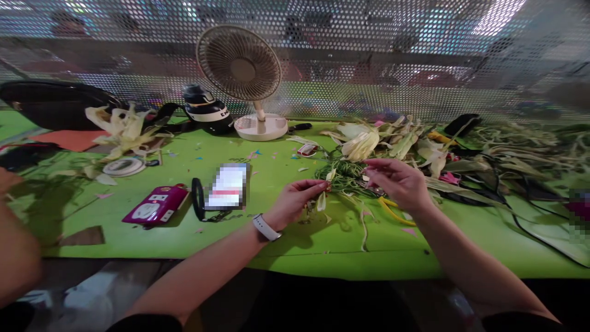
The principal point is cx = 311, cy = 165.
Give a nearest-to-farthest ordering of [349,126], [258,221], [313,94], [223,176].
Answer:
1. [258,221]
2. [223,176]
3. [349,126]
4. [313,94]

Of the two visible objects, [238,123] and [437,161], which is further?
[238,123]

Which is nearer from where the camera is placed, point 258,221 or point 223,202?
point 258,221

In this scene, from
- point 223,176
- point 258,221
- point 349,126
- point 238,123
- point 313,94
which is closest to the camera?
point 258,221

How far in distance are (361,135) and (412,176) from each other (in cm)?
23.5

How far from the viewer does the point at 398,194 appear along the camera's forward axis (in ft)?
0.695

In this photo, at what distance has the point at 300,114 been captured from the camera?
0.642 meters

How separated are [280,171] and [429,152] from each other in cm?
46.9

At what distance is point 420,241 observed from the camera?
288 mm

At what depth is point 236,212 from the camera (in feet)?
1.064

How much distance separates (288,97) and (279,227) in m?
0.726

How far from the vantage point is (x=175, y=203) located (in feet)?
1.063

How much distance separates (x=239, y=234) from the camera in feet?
0.768

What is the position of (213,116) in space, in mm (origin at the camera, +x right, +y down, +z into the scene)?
(-312, -208, 460)

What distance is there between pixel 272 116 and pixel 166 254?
0.587 meters

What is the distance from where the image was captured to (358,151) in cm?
38.7

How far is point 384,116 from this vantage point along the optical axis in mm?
672

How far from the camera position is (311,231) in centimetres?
29.6

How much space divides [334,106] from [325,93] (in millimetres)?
136

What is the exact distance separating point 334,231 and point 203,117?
0.561m

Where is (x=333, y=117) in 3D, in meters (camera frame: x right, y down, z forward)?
(0.095, -0.278, 0.631)

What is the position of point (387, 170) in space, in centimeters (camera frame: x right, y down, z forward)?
(13.3, 1.0, 25.1)
